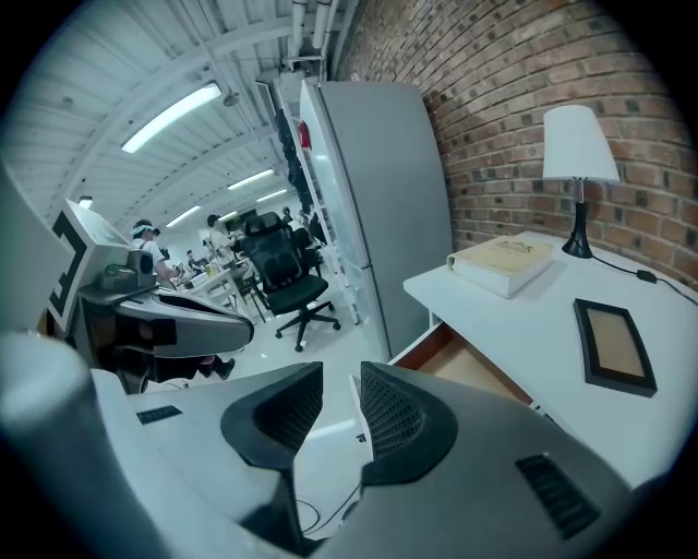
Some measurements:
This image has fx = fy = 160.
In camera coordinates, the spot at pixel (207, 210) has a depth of 3350 mm.
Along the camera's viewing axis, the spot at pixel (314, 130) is 545 mm out.
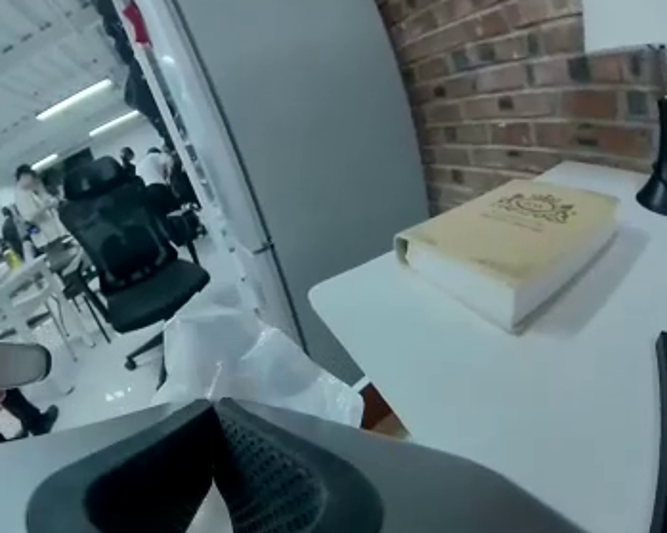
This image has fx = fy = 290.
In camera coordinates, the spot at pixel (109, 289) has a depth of 1215 mm.
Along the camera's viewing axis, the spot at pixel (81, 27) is 1465 mm out.
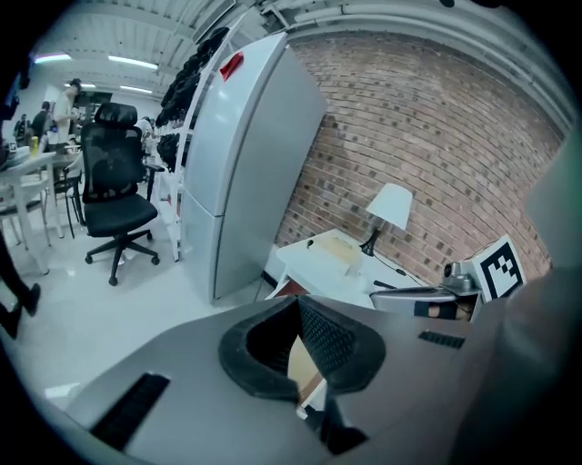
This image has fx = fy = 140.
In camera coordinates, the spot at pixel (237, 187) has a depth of 569 mm.
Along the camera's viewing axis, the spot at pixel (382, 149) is 651 mm out.
